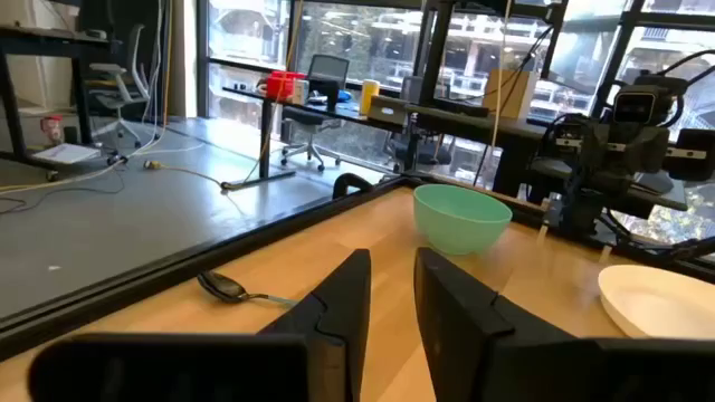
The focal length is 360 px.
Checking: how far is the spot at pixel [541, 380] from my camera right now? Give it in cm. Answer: I'd estimate 4.3 cm.
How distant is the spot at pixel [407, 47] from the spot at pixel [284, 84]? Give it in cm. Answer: 148.8 cm
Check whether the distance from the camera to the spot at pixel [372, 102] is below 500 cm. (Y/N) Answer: Y.
